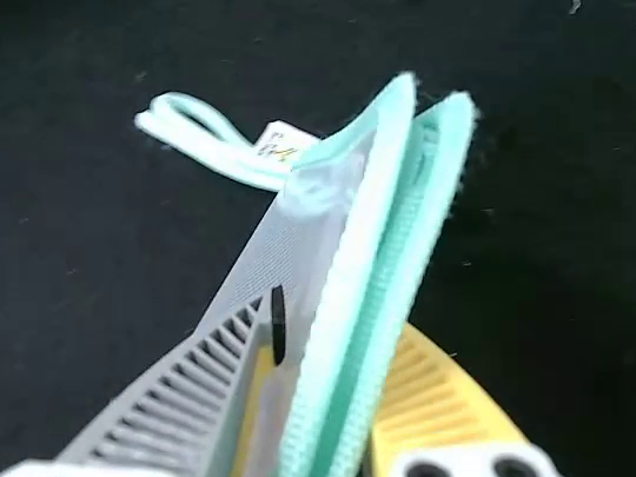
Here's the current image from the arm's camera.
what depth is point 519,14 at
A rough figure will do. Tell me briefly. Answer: Roughly 28 cm from the viewpoint.
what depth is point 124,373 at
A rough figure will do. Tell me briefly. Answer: Roughly 25 cm from the viewpoint.
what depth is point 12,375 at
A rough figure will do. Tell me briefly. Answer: Roughly 26 cm from the viewpoint.
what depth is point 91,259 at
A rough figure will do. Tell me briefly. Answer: Roughly 27 cm from the viewpoint.
